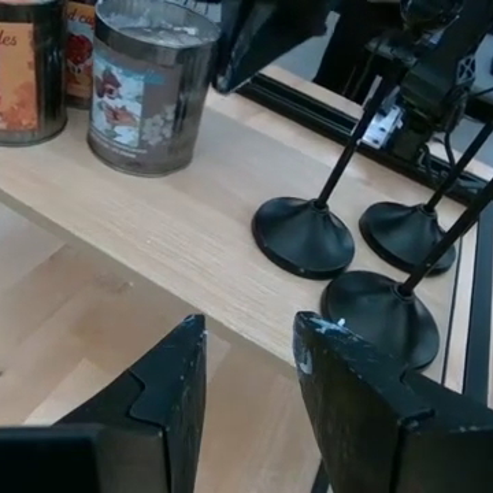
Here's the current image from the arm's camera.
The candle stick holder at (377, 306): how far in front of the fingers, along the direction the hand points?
11.8 cm
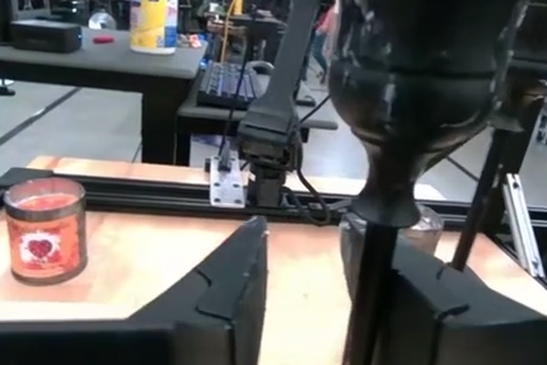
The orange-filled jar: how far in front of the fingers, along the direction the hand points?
28.6 cm
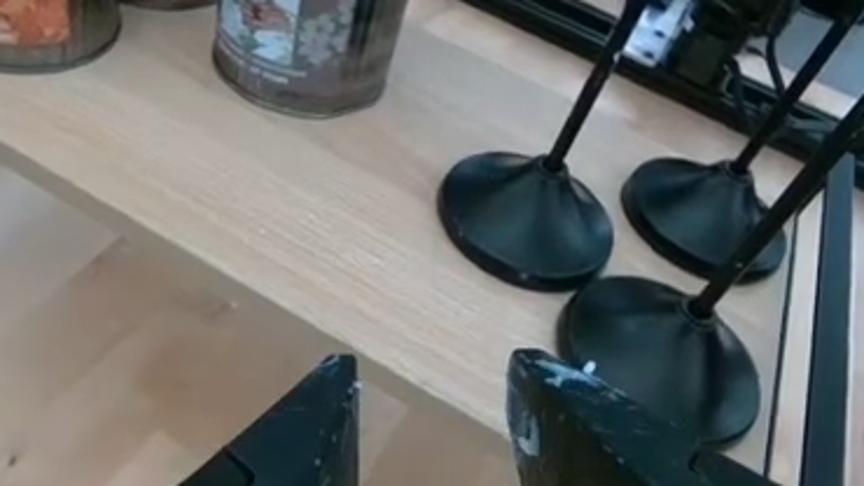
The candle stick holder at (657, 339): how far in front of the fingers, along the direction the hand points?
11.7 cm
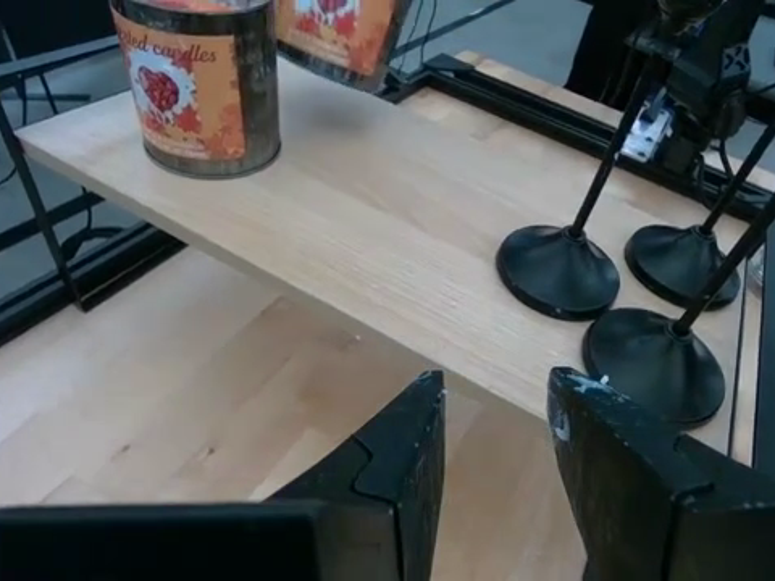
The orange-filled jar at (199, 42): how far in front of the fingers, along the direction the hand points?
16.3 cm
